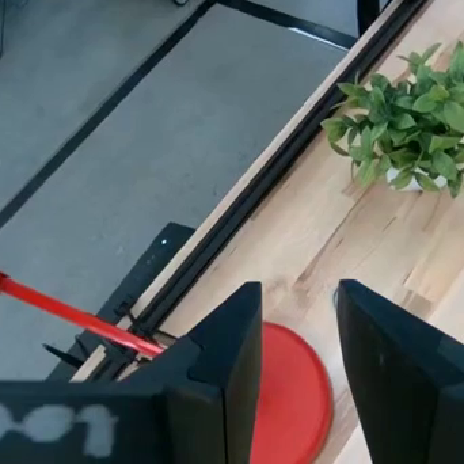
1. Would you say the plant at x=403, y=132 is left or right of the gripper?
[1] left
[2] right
2
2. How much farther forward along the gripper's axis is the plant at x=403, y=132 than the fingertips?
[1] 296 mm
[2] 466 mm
1
